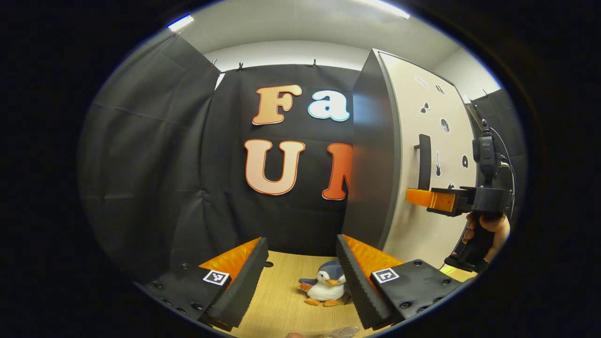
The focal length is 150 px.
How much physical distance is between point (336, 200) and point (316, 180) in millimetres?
144

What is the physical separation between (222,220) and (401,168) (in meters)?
0.87

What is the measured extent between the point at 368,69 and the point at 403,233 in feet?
1.79

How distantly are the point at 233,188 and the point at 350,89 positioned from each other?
958 mm

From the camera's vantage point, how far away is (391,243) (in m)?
0.24

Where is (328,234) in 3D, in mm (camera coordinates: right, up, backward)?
(146, -354, -678)

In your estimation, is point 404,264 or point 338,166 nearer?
point 404,264

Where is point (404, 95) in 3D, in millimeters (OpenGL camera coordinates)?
(242, 197, -237)

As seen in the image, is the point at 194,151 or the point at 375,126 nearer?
the point at 375,126

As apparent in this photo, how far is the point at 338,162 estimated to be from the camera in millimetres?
686

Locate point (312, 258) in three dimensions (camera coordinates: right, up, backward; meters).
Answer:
(0.071, -0.510, -0.654)

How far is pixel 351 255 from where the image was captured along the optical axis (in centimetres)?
10.2

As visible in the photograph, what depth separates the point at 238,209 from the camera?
748mm

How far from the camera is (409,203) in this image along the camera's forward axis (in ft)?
0.76

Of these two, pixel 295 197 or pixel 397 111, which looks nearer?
pixel 397 111

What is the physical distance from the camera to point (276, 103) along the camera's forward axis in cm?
76.3

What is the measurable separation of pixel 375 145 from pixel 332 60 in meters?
0.95

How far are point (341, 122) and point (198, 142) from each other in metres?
0.81

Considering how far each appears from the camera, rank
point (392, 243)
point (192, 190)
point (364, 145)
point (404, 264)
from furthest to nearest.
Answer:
point (192, 190)
point (364, 145)
point (392, 243)
point (404, 264)

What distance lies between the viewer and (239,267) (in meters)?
0.08

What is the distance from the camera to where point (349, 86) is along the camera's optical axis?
2.516ft

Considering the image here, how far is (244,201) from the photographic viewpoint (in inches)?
29.52

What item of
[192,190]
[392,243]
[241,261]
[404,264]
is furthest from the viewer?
[192,190]
